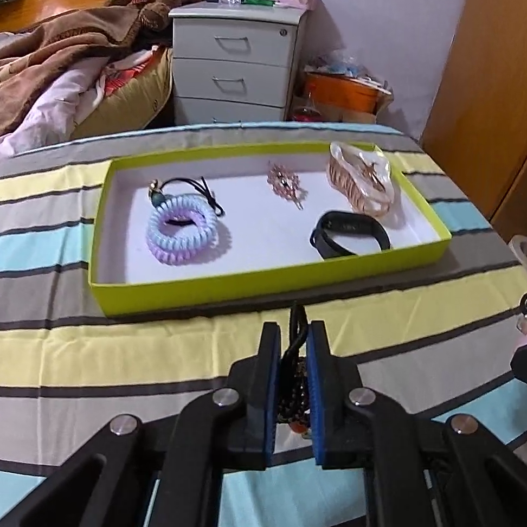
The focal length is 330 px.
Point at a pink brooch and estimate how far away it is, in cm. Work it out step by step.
Position in the image: (286, 184)
Edges: (267, 171), (304, 195)
Size in pixels = √((304 - 267)² + (195 - 171)²) = 44 px
Physical size ≈ 4.5 cm
Depth = focal length · physical size / size in pixels = 330 · 4.5 / 44 = 33.8 cm
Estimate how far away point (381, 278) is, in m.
0.261
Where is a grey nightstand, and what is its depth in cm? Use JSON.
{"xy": [237, 62], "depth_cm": 90.2}
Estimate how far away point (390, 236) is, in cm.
29.6
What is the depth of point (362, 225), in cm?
28.1
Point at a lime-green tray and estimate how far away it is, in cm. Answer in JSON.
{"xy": [243, 287], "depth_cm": 21.6}
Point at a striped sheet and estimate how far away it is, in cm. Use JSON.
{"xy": [26, 360], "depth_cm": 16.2}
